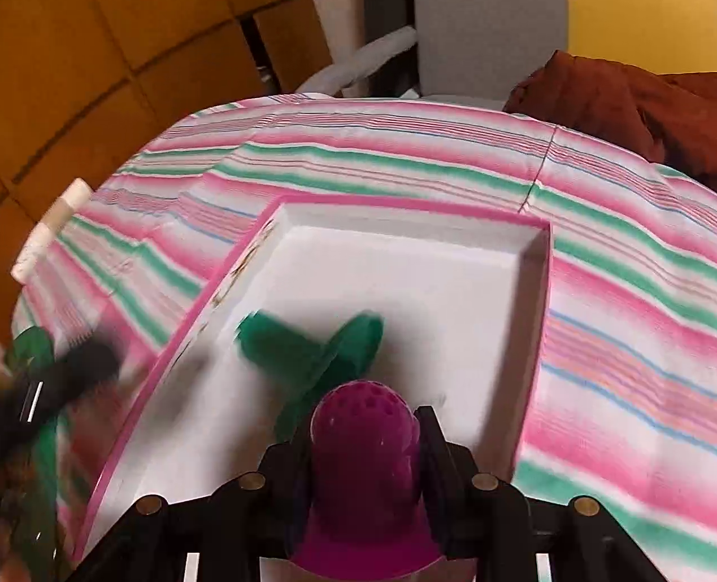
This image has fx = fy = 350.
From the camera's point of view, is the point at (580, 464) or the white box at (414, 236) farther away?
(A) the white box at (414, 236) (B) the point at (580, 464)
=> (A)
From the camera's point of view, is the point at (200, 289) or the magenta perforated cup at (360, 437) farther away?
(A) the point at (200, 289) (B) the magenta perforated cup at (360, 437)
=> (A)
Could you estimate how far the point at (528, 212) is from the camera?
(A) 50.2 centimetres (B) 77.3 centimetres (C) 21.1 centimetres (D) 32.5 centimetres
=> (C)
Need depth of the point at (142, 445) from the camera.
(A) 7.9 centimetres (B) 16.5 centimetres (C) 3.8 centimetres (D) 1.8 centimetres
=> (B)
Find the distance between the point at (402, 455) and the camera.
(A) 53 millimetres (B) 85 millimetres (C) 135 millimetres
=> (B)
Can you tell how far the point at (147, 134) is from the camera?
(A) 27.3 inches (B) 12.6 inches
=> (A)
